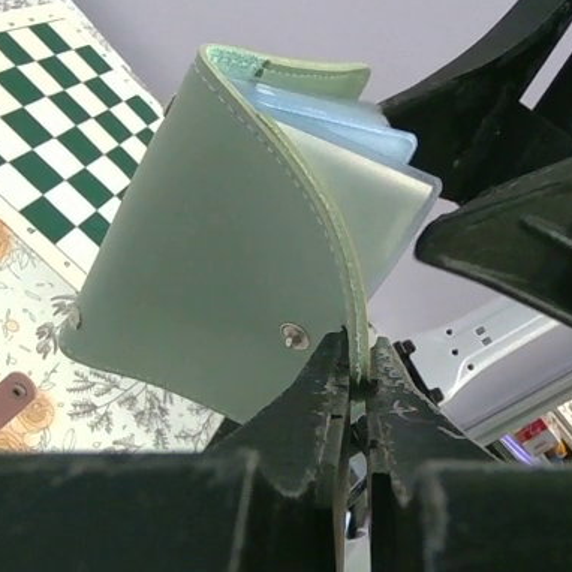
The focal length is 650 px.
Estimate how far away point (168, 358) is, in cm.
15.0
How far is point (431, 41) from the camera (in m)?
0.753
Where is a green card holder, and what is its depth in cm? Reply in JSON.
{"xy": [223, 283], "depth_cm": 13.9}
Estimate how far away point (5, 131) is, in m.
0.547
